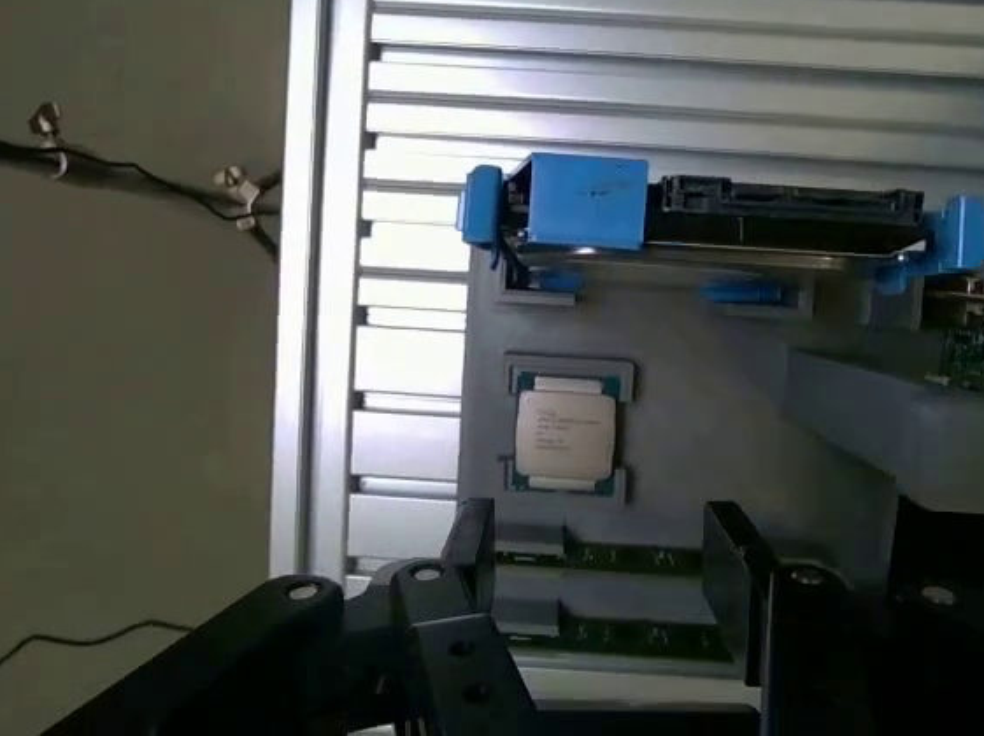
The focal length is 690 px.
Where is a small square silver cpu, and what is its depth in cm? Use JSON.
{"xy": [567, 428], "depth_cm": 28.8}
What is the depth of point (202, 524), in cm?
116.2
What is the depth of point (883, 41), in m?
0.30
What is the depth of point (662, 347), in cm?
30.2
